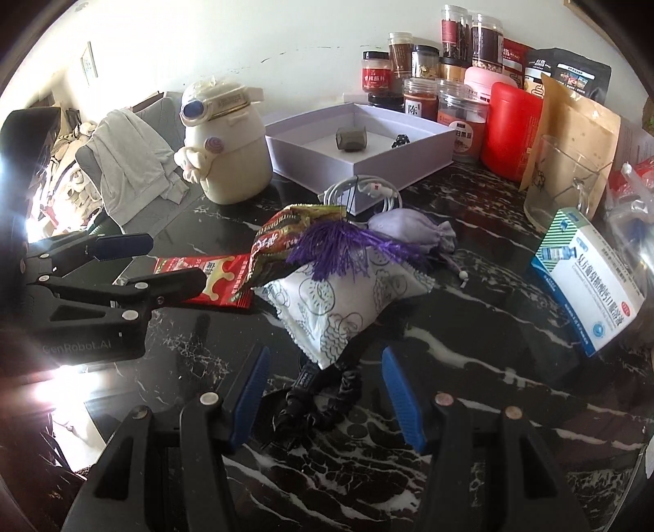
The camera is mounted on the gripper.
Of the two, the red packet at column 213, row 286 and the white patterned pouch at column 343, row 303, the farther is the red packet.
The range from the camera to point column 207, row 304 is 20.1 cm.
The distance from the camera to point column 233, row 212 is 29.4 cm.
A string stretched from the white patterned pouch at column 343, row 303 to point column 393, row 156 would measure 19.1 cm.
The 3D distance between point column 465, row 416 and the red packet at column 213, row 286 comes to 20.6 cm.
